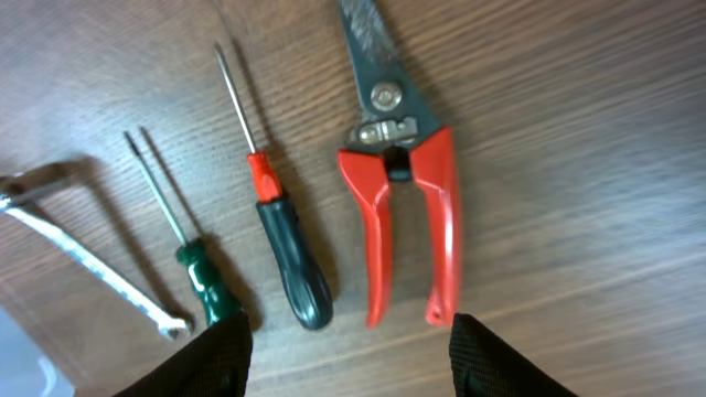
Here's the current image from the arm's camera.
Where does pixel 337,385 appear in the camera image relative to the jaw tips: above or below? Below
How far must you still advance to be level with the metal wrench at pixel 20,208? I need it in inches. 3.3in
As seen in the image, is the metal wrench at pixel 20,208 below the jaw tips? No
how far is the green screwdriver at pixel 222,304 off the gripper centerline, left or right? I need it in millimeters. 71mm left
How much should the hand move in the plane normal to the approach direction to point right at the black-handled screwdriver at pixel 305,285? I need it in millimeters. 23mm left; 43mm down
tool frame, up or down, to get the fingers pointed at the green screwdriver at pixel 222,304 Down
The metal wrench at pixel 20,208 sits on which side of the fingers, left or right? Left
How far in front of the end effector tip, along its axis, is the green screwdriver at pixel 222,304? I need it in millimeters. 83mm
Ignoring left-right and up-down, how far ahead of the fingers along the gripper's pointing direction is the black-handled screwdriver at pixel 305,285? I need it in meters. 0.073m
